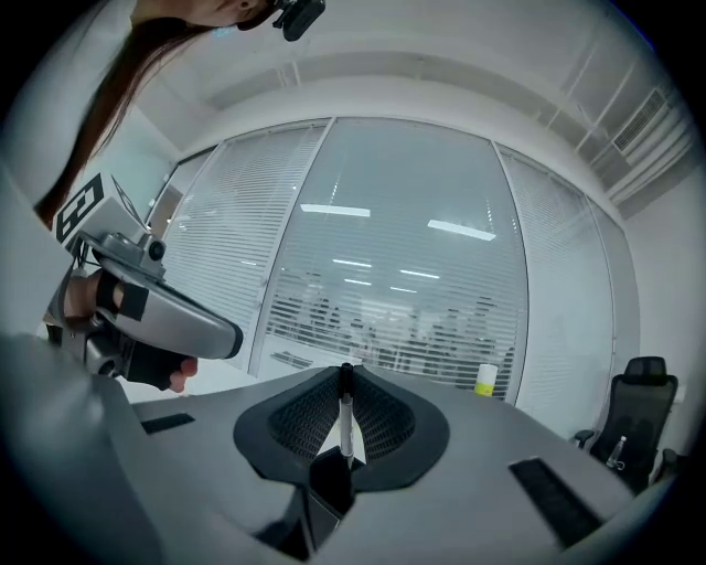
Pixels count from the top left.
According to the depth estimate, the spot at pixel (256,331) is 586 mm from the camera.
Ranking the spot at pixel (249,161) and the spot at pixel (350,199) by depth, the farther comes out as the spot at pixel (249,161).
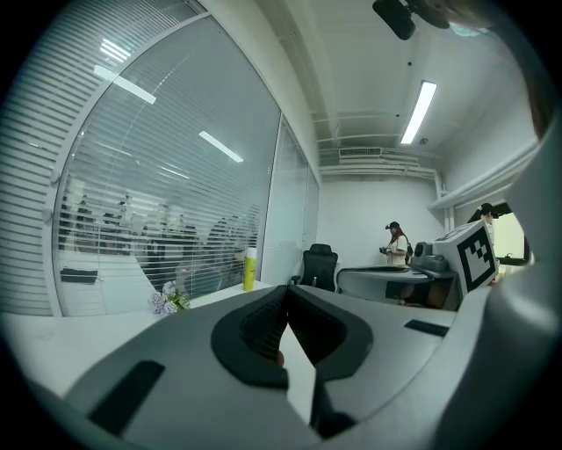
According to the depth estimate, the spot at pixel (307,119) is 1968 mm from the camera.
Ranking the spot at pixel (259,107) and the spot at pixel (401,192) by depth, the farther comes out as the spot at pixel (401,192).
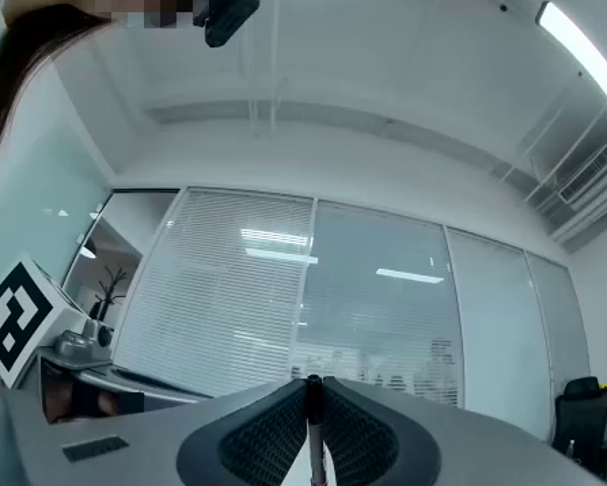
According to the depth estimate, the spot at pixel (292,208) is 1521 mm from the camera.
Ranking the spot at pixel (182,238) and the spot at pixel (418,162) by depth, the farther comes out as the spot at pixel (418,162).
